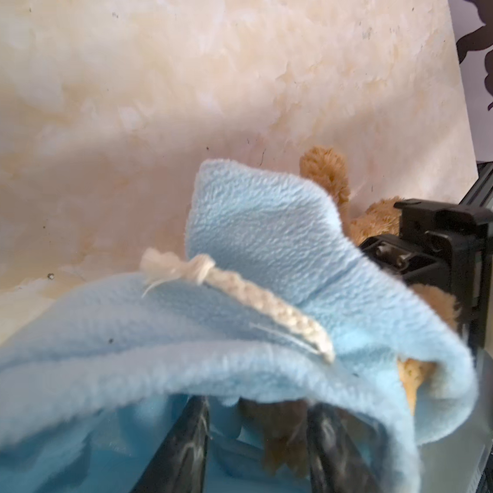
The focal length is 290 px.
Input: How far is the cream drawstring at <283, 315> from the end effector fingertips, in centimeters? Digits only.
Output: 3.8
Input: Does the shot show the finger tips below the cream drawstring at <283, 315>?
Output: yes
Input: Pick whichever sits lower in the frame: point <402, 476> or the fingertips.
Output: point <402, 476>
